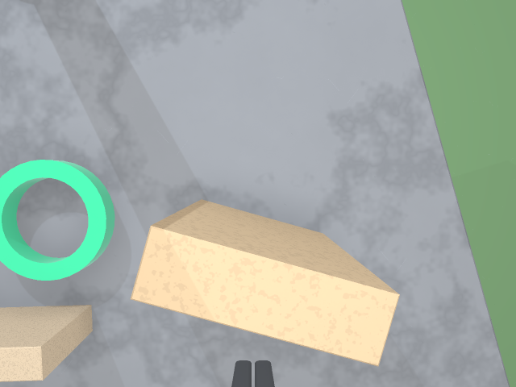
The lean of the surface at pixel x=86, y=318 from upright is 0°.
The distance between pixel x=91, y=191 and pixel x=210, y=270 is 222 mm.
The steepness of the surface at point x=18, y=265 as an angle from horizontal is 0°.
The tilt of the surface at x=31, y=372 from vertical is 90°.
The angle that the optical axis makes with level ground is 87°.
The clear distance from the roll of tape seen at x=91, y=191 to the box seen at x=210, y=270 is 73 mm.
